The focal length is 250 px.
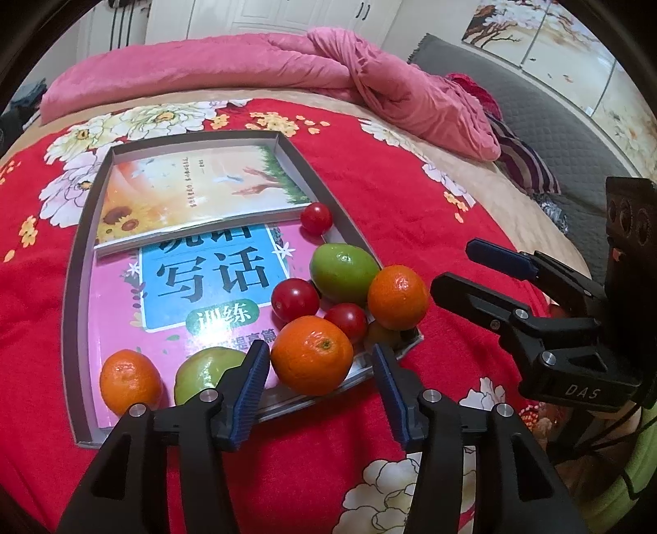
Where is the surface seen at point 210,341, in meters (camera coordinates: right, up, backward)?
(-0.072, -0.038, -0.146)

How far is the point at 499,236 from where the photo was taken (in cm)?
33.1

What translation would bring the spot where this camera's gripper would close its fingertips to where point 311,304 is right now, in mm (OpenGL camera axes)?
(-8, 20, -30)

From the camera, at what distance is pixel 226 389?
3.09 inches

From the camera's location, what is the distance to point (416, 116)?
1.689 ft

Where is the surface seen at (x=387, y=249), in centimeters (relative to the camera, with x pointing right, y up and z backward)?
(6.3, 3.1, -24.5)

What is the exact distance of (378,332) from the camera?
16.1cm

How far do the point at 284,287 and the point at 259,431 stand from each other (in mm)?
91

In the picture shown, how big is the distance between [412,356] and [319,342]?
10.7 centimetres

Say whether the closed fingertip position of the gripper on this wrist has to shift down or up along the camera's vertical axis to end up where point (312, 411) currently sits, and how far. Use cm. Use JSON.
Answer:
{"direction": "down", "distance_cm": 4.8}

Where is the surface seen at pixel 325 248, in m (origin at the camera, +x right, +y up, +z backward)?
(0.001, 0.023, -0.176)

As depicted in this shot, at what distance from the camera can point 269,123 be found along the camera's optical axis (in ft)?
1.09

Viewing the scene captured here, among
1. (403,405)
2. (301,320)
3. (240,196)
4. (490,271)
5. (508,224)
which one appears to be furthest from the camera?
(508,224)

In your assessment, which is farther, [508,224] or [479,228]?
[508,224]

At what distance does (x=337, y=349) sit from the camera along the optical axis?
0.372 ft

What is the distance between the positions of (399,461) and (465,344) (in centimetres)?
12.0

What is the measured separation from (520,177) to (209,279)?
1.14m

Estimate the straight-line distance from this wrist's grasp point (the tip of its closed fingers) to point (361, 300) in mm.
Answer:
56

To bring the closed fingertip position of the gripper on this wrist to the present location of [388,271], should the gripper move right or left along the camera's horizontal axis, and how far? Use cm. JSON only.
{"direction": "right", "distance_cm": 3.9}

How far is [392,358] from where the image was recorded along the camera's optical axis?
0.319 ft

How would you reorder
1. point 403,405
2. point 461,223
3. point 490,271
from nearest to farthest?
1. point 403,405
2. point 490,271
3. point 461,223

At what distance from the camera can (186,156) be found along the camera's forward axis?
0.769 ft

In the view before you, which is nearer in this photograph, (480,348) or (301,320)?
(301,320)

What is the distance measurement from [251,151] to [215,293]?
20.0cm

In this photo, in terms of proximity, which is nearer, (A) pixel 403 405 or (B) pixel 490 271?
(A) pixel 403 405

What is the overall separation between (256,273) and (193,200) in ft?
0.31

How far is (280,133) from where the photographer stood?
0.933ft
